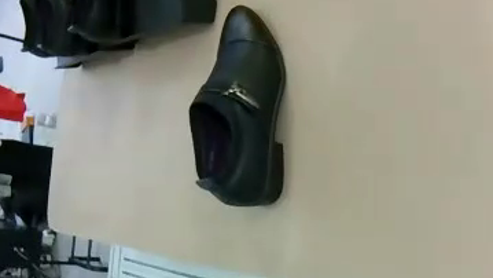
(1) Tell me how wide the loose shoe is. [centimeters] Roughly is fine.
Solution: Something like 11 centimetres.
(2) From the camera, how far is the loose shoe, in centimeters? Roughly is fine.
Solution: Estimated at 56 centimetres.
